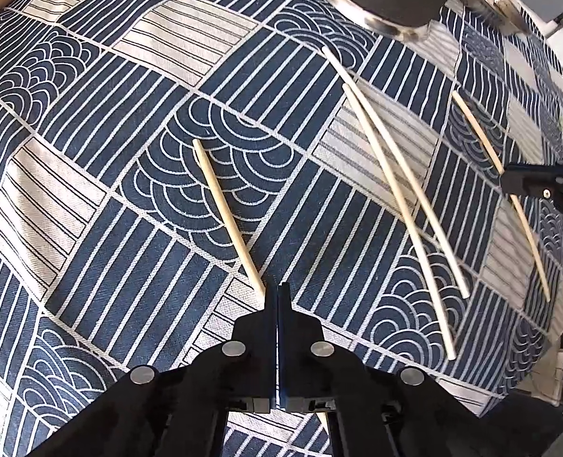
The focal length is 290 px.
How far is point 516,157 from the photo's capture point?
207mm

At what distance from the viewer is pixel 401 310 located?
0.156 m

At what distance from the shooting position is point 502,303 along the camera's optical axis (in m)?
0.178

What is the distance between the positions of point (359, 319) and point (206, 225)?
9.5 centimetres

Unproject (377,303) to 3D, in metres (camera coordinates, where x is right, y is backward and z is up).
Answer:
(0.054, -0.153, -0.042)

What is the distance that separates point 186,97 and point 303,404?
0.155 meters

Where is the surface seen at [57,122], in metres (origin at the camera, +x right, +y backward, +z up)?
(-0.132, -0.126, 0.062)

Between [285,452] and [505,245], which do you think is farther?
[505,245]

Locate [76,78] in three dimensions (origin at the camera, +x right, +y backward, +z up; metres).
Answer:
(-0.130, -0.132, 0.095)

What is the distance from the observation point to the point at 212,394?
0.062m

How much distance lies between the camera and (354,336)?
0.148m

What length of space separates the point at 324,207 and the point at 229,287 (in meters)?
0.065

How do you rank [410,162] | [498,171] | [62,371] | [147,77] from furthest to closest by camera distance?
1. [498,171]
2. [410,162]
3. [147,77]
4. [62,371]

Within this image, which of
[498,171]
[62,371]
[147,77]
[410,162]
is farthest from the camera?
[498,171]

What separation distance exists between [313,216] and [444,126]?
0.436ft

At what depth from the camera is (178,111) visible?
0.144 meters

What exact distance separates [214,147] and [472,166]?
0.188 metres

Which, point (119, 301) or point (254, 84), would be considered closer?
point (119, 301)

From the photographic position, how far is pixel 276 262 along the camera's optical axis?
0.144 metres

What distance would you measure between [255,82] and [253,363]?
0.149m

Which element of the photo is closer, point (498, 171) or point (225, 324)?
point (225, 324)

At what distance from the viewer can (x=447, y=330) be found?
0.520 ft

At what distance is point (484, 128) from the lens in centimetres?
20.0
